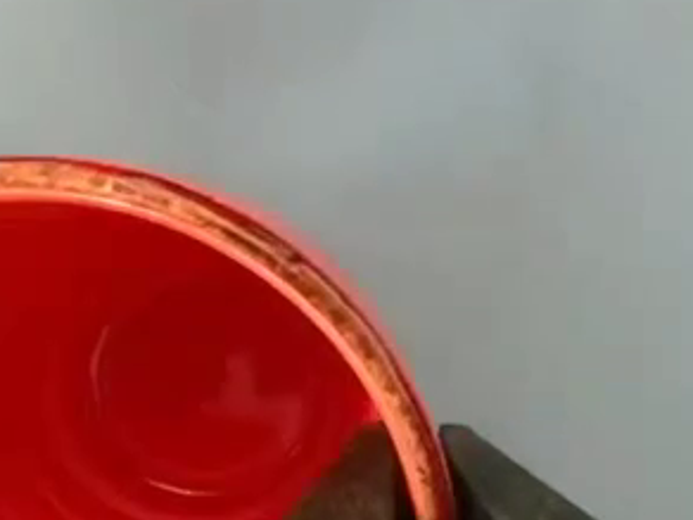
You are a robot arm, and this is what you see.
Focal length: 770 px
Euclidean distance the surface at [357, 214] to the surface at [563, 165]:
6.2 centimeters
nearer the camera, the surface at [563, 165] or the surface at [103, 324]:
the surface at [103, 324]
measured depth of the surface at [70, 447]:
13.8 centimeters
